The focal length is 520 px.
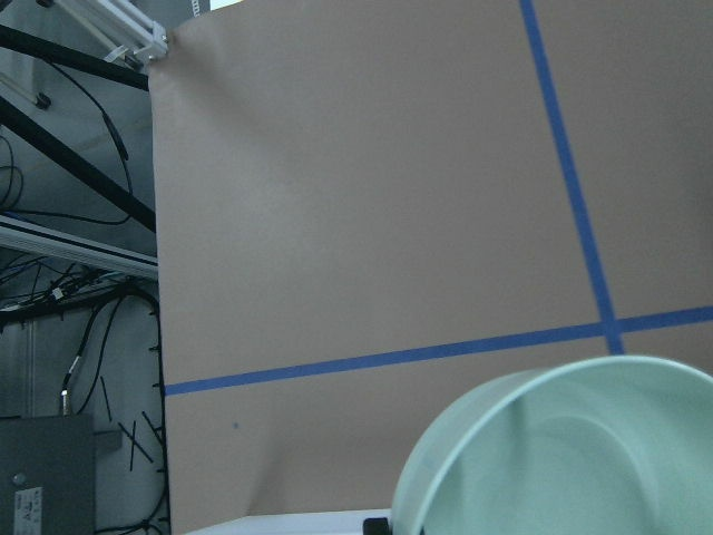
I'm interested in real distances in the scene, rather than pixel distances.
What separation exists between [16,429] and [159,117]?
3.157 ft

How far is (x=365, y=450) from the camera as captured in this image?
1.356 feet

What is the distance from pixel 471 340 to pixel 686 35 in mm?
273

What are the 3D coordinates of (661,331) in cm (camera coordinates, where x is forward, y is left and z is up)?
(34.9, -20.5, -4.1)

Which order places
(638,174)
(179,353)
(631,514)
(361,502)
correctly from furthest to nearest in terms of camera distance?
(179,353) → (361,502) → (638,174) → (631,514)

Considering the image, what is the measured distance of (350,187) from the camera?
1.511 feet

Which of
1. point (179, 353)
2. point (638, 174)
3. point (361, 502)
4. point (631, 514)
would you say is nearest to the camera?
point (631, 514)

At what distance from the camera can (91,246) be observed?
1.182 meters

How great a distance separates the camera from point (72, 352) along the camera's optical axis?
154.3cm

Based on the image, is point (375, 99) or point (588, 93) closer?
point (588, 93)

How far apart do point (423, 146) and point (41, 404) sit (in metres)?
1.589

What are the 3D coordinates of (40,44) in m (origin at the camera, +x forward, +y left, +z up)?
(1.210, 0.743, 0.532)

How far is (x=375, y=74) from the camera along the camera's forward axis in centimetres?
47.1

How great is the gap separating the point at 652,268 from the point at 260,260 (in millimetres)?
321

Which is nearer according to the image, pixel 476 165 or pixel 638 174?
pixel 638 174

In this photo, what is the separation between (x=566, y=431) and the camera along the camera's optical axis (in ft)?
0.693

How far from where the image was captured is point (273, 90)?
20.19 inches

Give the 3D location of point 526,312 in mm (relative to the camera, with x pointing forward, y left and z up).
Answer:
(385, -126, -31)

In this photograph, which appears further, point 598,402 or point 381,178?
point 381,178

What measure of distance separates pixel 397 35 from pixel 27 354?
1639 millimetres

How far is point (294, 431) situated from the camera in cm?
44.0

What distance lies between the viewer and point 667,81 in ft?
1.231

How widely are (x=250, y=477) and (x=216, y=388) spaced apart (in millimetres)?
85
